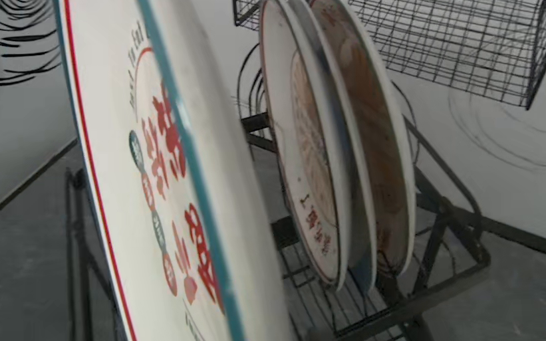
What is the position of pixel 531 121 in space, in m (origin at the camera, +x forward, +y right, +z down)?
(0.538, 0.318, -0.059)

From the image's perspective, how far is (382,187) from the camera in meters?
0.255

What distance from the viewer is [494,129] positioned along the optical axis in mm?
569

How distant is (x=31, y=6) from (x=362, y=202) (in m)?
0.663

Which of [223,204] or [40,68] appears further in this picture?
[40,68]

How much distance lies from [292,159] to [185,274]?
0.763ft

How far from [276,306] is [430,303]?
0.271m

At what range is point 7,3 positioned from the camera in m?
0.653

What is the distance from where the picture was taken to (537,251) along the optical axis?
23.40 inches

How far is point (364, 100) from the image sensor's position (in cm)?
24.4

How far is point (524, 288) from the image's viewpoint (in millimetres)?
563

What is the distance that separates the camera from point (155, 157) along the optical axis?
0.164 meters

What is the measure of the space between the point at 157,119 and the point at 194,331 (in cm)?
7.4

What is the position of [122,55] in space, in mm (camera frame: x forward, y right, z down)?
(159, -54, -40)

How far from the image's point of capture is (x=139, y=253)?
0.203 metres

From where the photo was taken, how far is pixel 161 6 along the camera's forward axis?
0.061m

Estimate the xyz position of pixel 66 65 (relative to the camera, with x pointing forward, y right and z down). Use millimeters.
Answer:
(196, -91, -44)

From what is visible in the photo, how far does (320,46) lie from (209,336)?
153 mm

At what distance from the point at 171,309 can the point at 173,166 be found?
6.4 centimetres
